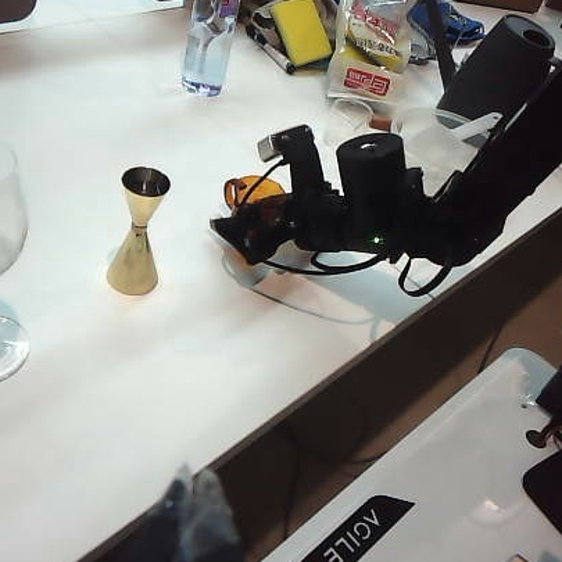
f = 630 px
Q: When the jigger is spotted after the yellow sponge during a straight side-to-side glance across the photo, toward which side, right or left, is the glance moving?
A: left
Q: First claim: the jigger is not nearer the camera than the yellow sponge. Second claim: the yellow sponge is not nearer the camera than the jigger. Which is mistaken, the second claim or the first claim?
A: the first claim
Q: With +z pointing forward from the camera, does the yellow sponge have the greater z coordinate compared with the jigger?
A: yes
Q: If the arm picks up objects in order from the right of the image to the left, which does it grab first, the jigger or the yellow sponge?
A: the yellow sponge
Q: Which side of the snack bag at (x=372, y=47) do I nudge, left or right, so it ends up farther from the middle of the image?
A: left
